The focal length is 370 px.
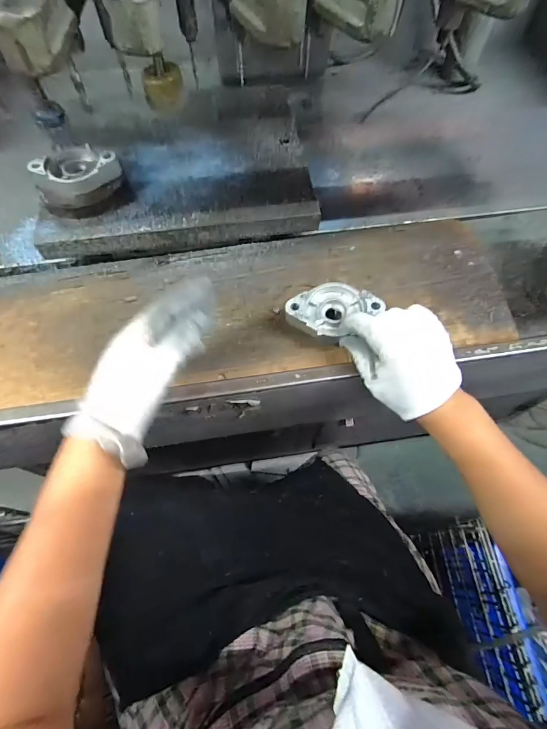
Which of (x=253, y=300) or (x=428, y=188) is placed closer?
(x=253, y=300)

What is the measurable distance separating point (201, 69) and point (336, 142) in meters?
0.359

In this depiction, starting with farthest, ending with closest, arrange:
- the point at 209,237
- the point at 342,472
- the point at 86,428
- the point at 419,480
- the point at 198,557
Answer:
the point at 419,480 → the point at 342,472 → the point at 198,557 → the point at 209,237 → the point at 86,428

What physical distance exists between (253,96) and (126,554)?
0.721 m

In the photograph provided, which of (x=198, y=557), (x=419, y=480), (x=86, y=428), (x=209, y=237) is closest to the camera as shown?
(x=86, y=428)

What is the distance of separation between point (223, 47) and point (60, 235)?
58.7 centimetres

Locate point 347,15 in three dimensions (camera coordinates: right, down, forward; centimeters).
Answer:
(4.5, -21.0, 22.6)

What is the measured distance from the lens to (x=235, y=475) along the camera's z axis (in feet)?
3.829

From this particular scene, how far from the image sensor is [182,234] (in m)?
0.469

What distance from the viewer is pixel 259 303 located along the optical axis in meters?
0.445

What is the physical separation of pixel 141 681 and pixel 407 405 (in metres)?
0.473

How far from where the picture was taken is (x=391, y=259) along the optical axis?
460 mm

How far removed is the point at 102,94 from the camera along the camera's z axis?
563mm

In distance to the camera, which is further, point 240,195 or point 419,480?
point 419,480

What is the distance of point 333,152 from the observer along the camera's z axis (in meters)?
0.646

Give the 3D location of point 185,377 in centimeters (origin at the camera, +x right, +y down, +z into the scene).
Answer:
(-9.4, 1.4, 40.4)

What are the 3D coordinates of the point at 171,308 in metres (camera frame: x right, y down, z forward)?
(-0.086, -0.047, 0.317)

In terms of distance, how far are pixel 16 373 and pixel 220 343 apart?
0.737 feet

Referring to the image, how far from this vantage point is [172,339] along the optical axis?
1.001ft

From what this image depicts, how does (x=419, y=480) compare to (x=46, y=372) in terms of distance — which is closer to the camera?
(x=46, y=372)

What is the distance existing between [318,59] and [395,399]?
76.8 cm

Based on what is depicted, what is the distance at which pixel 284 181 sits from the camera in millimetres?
498

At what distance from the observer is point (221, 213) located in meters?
0.467
